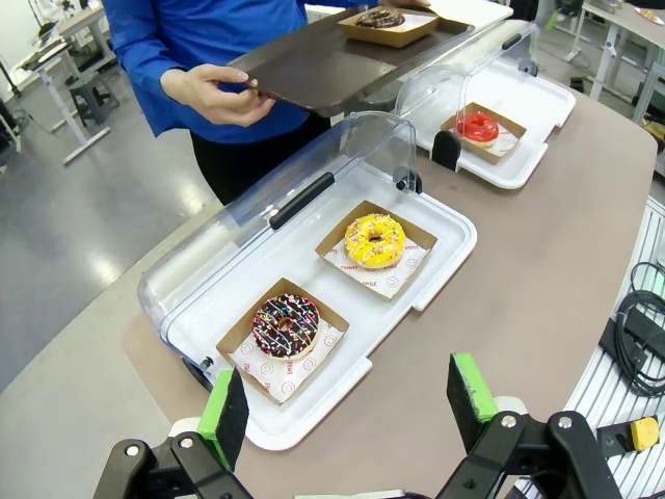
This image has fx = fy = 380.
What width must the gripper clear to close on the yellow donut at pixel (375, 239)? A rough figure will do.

92 mm

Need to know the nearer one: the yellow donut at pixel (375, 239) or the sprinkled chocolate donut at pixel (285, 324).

the sprinkled chocolate donut

